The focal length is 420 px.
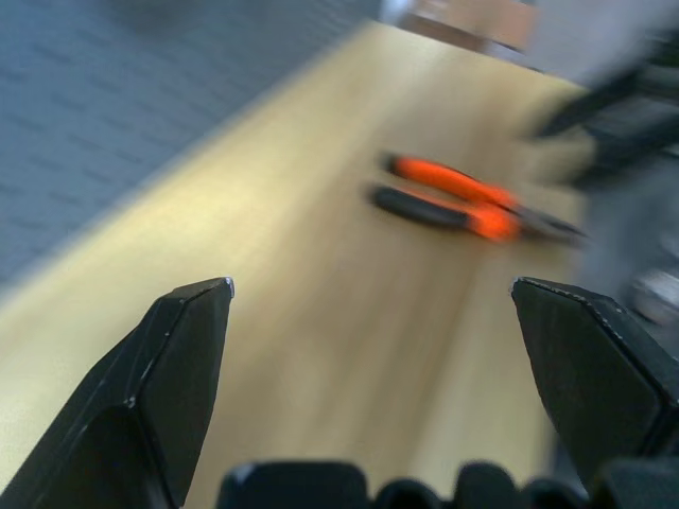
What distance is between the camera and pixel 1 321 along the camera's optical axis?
221mm

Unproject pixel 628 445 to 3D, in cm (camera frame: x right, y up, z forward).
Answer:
(4.5, -3.0, 6.5)

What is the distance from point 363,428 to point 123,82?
9.14 inches

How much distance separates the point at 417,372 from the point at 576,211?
20.3 centimetres

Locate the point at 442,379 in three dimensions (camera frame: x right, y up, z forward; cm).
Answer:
(5.5, -6.6, 22.3)

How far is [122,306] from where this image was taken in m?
0.232

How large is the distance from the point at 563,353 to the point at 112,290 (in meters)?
0.234

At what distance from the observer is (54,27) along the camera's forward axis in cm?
19.4

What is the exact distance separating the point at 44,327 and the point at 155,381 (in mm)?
204

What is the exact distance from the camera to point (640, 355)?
0.213 feet

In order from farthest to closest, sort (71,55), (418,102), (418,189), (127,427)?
(418,102) → (418,189) → (71,55) → (127,427)

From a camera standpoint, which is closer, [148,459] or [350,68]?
[148,459]

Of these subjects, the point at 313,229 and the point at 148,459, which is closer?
the point at 148,459

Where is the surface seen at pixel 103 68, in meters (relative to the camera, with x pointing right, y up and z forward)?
(-0.128, 0.102, 0.224)

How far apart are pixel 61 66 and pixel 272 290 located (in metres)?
0.157

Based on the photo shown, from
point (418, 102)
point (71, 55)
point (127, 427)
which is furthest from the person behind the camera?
point (418, 102)

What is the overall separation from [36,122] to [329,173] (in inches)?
7.34

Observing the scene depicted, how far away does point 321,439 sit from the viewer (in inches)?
7.77

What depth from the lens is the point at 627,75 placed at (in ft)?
0.755

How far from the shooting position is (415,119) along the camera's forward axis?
391 millimetres

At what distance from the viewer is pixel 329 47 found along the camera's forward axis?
0.454 meters

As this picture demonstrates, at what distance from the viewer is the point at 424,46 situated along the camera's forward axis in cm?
50.5

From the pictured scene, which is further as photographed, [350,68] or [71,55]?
[350,68]
